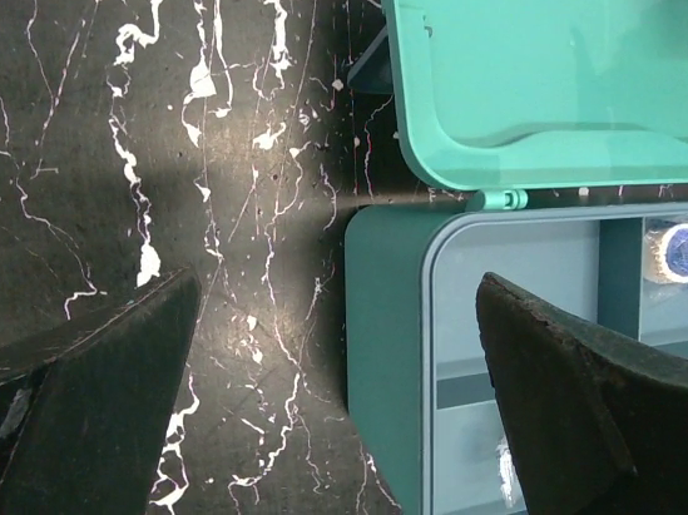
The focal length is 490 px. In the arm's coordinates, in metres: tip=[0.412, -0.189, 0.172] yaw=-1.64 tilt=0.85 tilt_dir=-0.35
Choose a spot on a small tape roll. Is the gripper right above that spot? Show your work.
Small tape roll: at (679, 252)
Where the gripper would land: (263, 233)
Gap right in the image ~ 0.182 m
Gap up in the image ~ -0.002 m
Image right, in the arm's axes = (cos(yaw), sin(yaw)) = (cos(-1.64), sin(-1.64)) = (-0.069, -0.998)
Image up, in the arm's axes = (-sin(yaw), cos(yaw)) = (0.998, -0.069)
Move = gap right * image right + gap up * image up = 0.182 * (-0.069, -0.998) + (-0.002) * (0.998, -0.069) = (-0.015, -0.181) m
Goal = tip + move = (0.412, -0.189) + (-0.015, -0.181) = (0.397, -0.370) m
Distance to move = sqrt((-0.015)**2 + (-0.181)**2) = 0.182 m
Lined up (within 0.02 m)? 0.182 >= 0.02, so no
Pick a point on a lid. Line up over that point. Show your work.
Lid: at (568, 48)
Where the gripper would land: (263, 233)
Gap right in the image ~ 0.140 m
Gap up in the image ~ 0.098 m
Image right, in the arm's axes = (cos(yaw), sin(yaw)) = (cos(-1.64), sin(-1.64)) = (-0.069, -0.998)
Image up, in the arm's axes = (-sin(yaw), cos(yaw)) = (0.998, -0.069)
Move = gap right * image right + gap up * image up = 0.140 * (-0.069, -0.998) + 0.098 * (0.998, -0.069) = (0.088, -0.146) m
Goal = tip + move = (0.412, -0.189) + (0.088, -0.146) = (0.500, -0.335) m
Distance to move = sqrt(0.088**2 + (-0.146)**2) = 0.170 m
Already lined up (within 0.02 m)? 0.170 >= 0.02, so no
